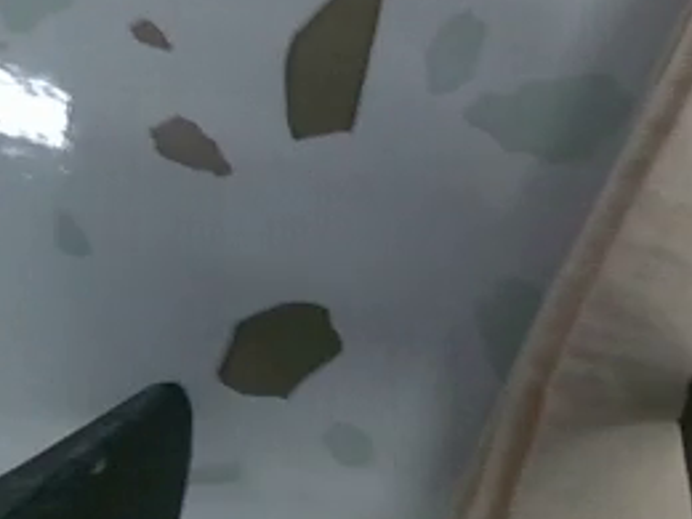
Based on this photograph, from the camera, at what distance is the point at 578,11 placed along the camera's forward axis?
0.136 metres

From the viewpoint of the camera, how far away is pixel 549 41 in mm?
138

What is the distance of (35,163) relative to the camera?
145 mm

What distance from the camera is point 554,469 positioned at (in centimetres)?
15.2

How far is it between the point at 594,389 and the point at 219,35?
0.072 meters

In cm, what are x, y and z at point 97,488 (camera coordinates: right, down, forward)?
(-2.6, 2.5, 11.8)

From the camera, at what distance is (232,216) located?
0.148 m

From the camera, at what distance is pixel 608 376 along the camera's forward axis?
0.482 ft

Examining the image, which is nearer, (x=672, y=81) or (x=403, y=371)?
(x=672, y=81)

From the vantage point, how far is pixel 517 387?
14.8 centimetres

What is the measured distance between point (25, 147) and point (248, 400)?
0.048 meters

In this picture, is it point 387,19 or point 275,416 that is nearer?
point 387,19

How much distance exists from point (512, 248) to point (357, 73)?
0.034 metres

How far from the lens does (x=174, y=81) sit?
0.461ft

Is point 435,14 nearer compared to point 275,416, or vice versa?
point 435,14

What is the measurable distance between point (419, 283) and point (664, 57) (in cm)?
4.8

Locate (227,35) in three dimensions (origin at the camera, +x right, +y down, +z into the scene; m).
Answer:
(-0.015, -0.029, 0.138)

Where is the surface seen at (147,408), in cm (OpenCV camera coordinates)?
(-2.5, 1.9, 13.7)

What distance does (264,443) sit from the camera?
0.164m

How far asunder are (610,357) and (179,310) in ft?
0.204

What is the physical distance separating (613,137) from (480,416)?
0.160 ft
